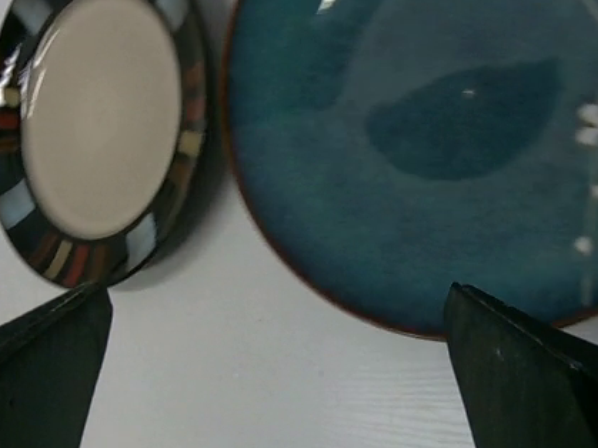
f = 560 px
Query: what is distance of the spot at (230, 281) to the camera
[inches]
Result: Around 11.9 in
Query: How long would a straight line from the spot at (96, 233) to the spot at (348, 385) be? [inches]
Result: Around 7.3 in
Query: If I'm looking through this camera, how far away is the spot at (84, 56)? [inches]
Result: Around 14.0 in
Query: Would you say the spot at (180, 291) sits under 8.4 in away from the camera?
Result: No
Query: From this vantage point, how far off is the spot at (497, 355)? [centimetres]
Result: Around 11.4 cm
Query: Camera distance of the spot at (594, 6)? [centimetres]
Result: Around 20.1 cm
